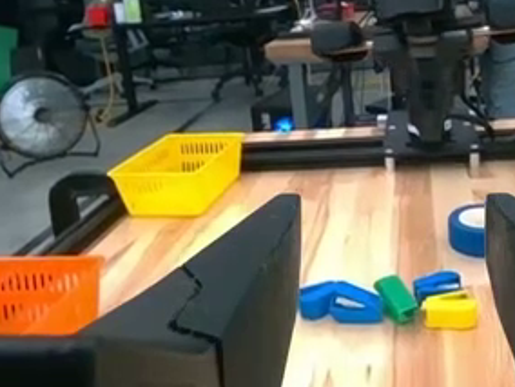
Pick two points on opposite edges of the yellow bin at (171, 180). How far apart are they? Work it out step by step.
Real size ≈ 15.4 cm
Opposite edges: (113, 178), (240, 172)
Size in pixels = √((240 − 113)² + (178 − 172)²) = 127 px
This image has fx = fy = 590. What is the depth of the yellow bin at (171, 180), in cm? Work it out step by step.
Depth = focal length × real size / size in pixels = 590 × 15.4 / 127 = 71.5 cm
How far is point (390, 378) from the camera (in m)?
0.378
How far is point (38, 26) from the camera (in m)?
4.872
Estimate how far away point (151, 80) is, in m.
4.983
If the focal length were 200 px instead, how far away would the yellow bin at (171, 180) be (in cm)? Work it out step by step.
Depth = focal length × real size / size in pixels = 200 × 15.4 / 127 = 24.3 cm
